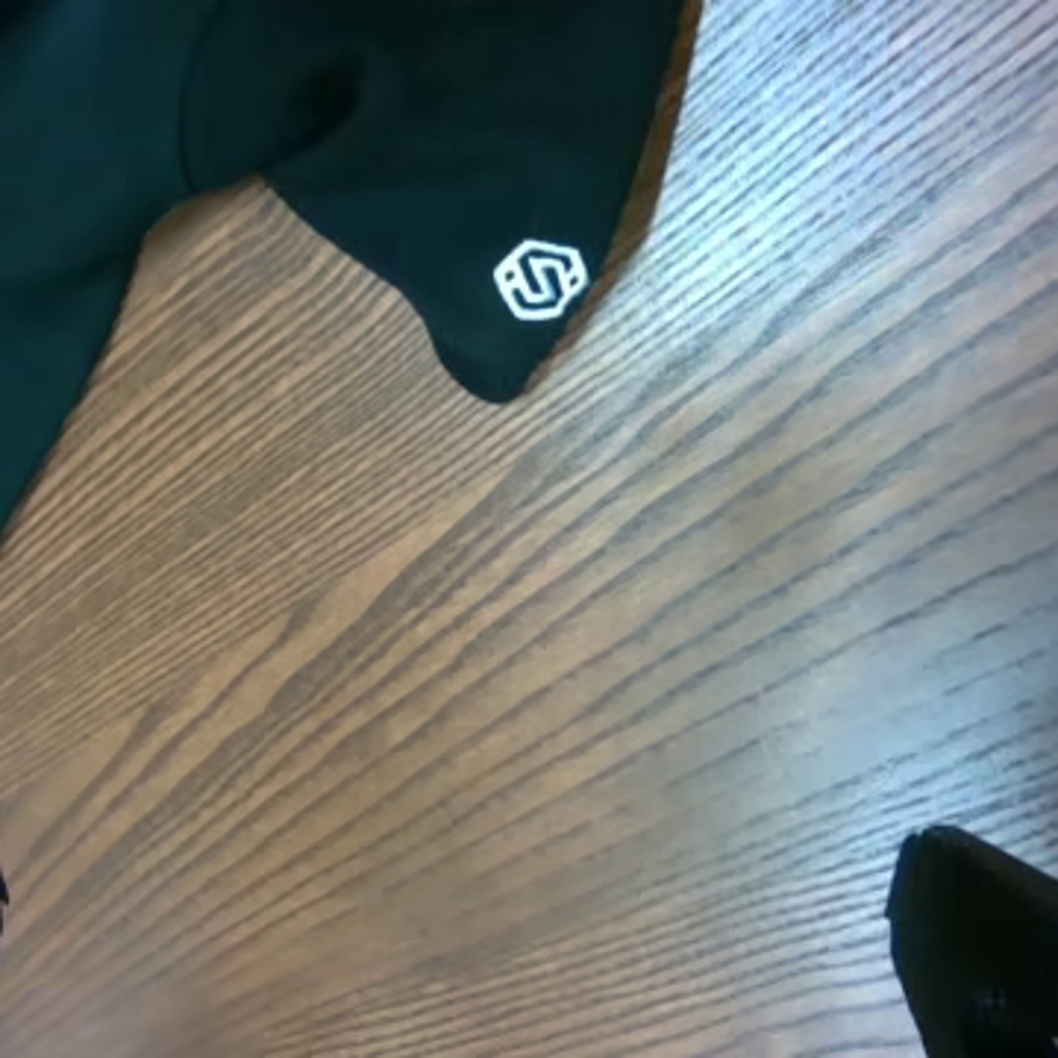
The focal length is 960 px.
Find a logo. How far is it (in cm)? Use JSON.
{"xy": [542, 277], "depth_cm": 19.4}
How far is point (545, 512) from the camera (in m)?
0.233
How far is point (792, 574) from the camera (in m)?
0.211
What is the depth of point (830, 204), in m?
0.189
